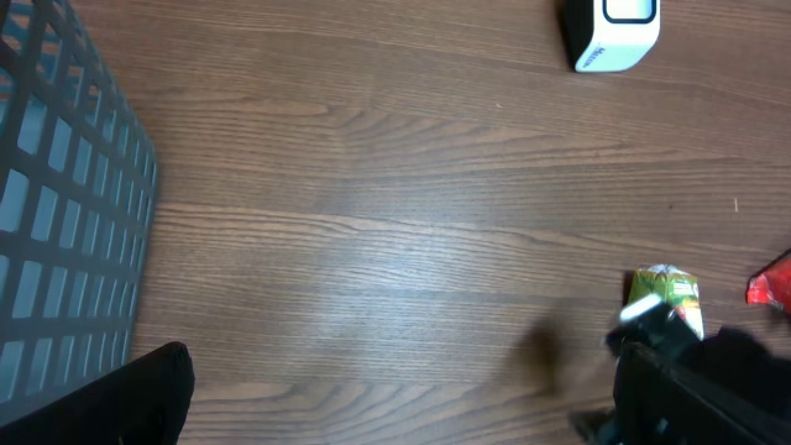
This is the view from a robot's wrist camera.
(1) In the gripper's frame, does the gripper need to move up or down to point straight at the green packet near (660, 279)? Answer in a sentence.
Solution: In the gripper's frame, the vertical direction toward the green packet near (660, 279) is down.
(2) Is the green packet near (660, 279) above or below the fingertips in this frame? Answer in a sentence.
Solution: The green packet near (660, 279) appears above the fingertips in the frame.
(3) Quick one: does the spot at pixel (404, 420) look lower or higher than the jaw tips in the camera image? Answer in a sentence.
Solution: In the camera image, the spot at pixel (404, 420) appears lower than the jaw tips.
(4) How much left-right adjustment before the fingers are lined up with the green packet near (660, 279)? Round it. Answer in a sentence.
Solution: The arm's lateral step to align the jaws with the green packet near (660, 279) is 11 inches to the right.
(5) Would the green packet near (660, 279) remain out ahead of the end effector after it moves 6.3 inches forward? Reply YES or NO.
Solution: YES
